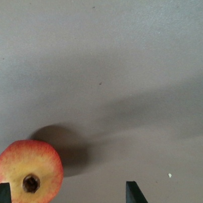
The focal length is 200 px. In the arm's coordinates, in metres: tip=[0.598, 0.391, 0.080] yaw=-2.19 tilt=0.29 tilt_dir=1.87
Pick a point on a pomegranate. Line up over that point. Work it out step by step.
Pomegranate: pixel (28, 174)
Spot straight below the gripper: (84, 139)
Offset right in the picture ≈ -0.049 m
Offset up in the picture ≈ -0.014 m
Picture right, in the arm's axes = (cos(yaw), sin(yaw)) = (cos(-2.19), sin(-2.19)) = (-0.580, -0.814)
Picture up, in the arm's axes = (-sin(yaw), cos(yaw)) = (0.814, -0.580)
Move = offset right * picture right + offset up * picture up = -0.049 * (-0.580, -0.814) + (-0.014) * (0.814, -0.580) = (0.017, 0.048) m
Goal = tip + move = (0.598, 0.391) + (0.017, 0.048) = (0.615, 0.439) m
Length of the move = sqrt(0.017^2 + 0.048^2) = 0.051 m
Already lined up (within 0.02 m)? 0.051 >= 0.02, so no
